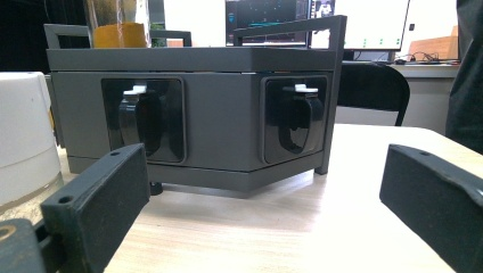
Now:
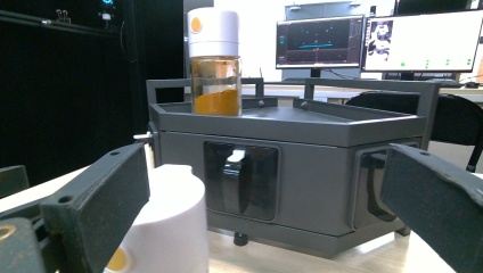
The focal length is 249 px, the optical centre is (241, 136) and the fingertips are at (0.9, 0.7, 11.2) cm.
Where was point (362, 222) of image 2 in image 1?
[274, 155]
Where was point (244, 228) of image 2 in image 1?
[156, 174]
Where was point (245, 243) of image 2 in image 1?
[160, 192]
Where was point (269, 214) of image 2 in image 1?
[178, 155]
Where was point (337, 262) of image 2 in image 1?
[252, 200]
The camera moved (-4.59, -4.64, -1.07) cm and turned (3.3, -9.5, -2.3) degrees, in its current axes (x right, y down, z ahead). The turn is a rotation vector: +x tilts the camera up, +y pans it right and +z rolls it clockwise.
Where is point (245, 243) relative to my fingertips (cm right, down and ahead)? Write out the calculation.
Same point in image 1: (160, 192)
Lens distortion: small
Without the rotation = (160, 192) rotated by (-3.3, 9.5, 2.3) degrees = (201, 202)
Disparity in x = 201 - 245 = -44 px
Pixels from centre = 201 - 241 = -40 px
Depth = (focal length * move right - pixels from centre * move ahead) / disparity = (249 * (-4.59) - (-40) * (-1.07)) / (-44) = (-1142.91 - 42.8) / (-44) = -1185.71 / (-44) = 26.9 cm
Right of the camera ≈ 0.5 cm
Down from the camera ≈ 11.7 cm
Offset = (right, down, depth) - fingertips = (0.5, 11.7, 26.9) - (0.9, 0.7, 11.2) = (-0.4, 11.0, 15.7) cm
Would closing now pinch that exact spot? no
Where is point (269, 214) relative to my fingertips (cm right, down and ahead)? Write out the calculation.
Same point in image 1: (178, 155)
Lens distortion: small
Without the rotation = (178, 155) rotated by (-3.3, 9.5, 2.3) degrees = (219, 167)
Disparity in x = 219 - 269 = -50 px
Pixels from centre = 219 - 241 = -22 px
Depth = (focal length * move right - pixels from centre * move ahead) / disparity = (249 * (-4.59) - (-22) * (-1.07)) / (-50) = (-1142.91 - 23.54) / (-50) = -1166.45 / (-50) = 23.3 cm
Right of the camera = (x - centre x) * depth / focal length = (269 - 241) * 23.3 / 249 = 2.6 cm
Down from the camera = (y - centre y) * depth / focal length = (214 - 136) * 23.3 / 249 = 7.3 cm
Offset = (right, down, depth) - fingertips = (2.6, 7.3, 23.3) - (0.9, 0.7, 11.2) = (1.7, 6.6, 12.1) cm
Would closing now pinch that exact spot? no
